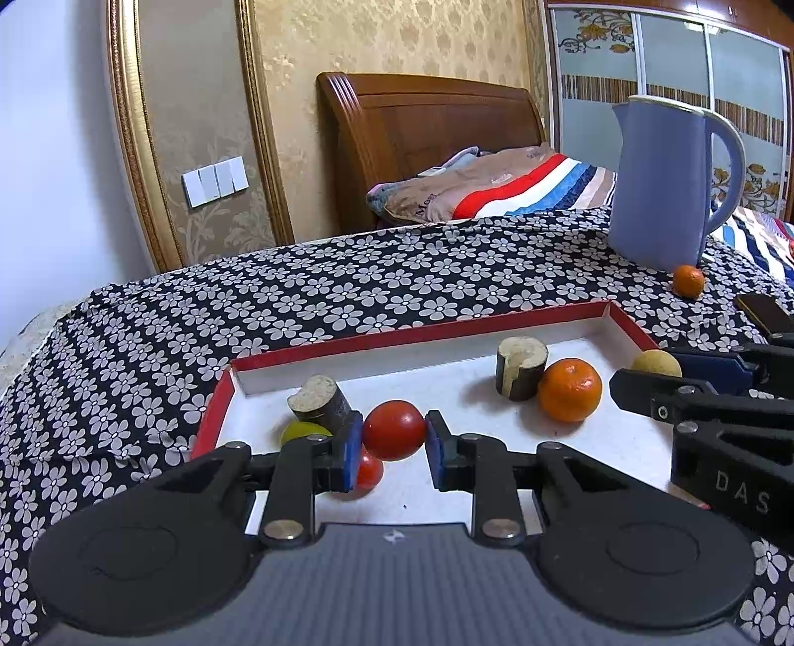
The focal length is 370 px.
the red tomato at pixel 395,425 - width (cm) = 2.5
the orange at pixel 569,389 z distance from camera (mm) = 212
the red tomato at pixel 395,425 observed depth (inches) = 5.6
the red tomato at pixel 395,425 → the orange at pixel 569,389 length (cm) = 13.0
